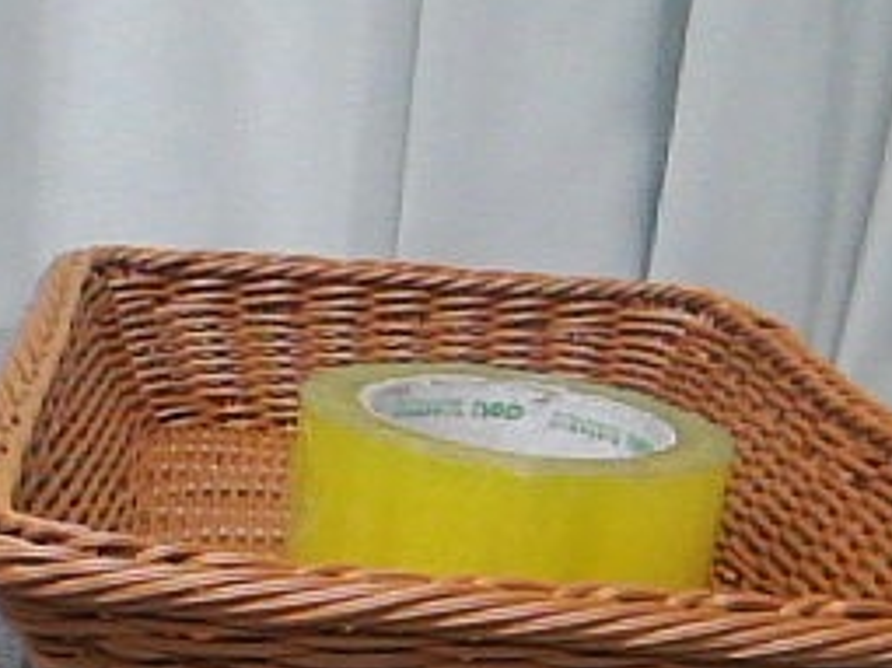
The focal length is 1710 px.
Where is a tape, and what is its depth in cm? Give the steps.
Position in the image: (449, 470)
Edge pixels: (295, 456), (724, 489)
Apparent size = sqrt((724 - 295)**2 + (489 - 456)**2) = 430 px
True size ~ 10.4 cm
Distance = focal length * true size / apparent size = 1710 * 10.4 / 430 = 41.4 cm
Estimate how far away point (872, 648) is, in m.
0.305
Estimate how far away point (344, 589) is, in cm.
29.4
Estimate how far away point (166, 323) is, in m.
0.592
